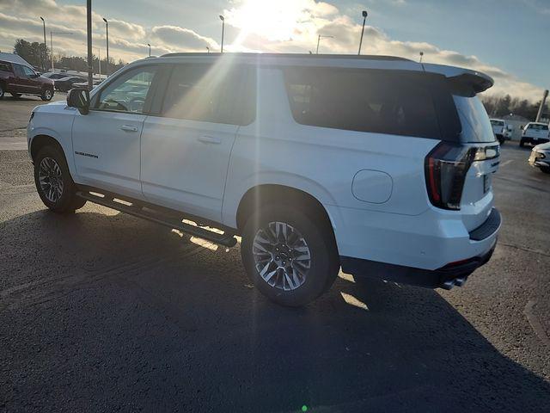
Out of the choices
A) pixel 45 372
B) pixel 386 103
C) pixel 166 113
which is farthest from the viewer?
pixel 166 113

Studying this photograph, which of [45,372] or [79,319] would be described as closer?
[45,372]

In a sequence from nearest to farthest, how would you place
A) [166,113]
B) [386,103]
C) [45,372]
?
[45,372] < [386,103] < [166,113]

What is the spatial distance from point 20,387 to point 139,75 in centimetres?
320

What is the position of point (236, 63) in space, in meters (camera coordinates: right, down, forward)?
(-0.35, -1.30, 3.64)

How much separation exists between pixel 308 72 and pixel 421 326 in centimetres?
228

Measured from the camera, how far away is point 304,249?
327 cm

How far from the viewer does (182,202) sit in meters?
3.93

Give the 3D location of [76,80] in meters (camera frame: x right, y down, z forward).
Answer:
(-19.62, -12.42, 39.66)

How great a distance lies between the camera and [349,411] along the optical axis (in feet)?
7.66

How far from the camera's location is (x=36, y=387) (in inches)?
90.7

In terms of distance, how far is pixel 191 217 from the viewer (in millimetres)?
4008

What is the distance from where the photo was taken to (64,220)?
5031 millimetres

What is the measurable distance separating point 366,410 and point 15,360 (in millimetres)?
2168

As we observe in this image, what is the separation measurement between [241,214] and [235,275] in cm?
75

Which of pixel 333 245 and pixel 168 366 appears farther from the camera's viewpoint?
pixel 333 245

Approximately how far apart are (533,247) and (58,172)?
21.5 feet

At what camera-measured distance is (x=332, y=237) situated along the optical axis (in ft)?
10.4

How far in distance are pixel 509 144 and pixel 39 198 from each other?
1448 inches

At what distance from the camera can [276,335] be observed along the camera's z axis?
120 inches

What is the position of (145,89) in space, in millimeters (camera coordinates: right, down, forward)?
(-1370, -1233, 4258)

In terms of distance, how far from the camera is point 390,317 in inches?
136

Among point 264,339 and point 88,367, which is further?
point 264,339
